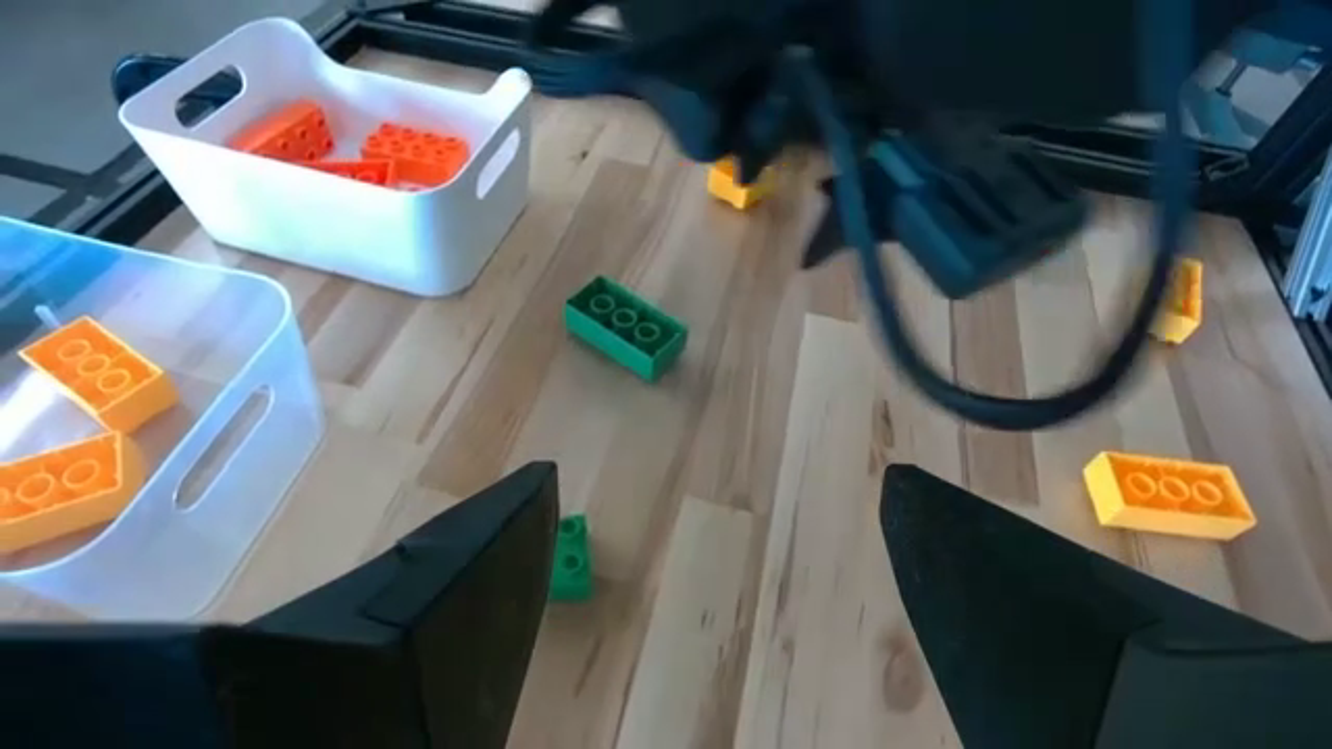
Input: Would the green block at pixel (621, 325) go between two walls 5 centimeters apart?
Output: yes
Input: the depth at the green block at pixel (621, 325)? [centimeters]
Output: The camera sees the green block at pixel (621, 325) at a depth of 36.4 centimeters.
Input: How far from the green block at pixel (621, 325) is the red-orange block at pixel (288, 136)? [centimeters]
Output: Going straight from the red-orange block at pixel (288, 136) to the green block at pixel (621, 325) covers 26.4 centimeters.
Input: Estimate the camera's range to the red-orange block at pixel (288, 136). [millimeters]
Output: The distance between the lens and the red-orange block at pixel (288, 136) is 432 millimeters.
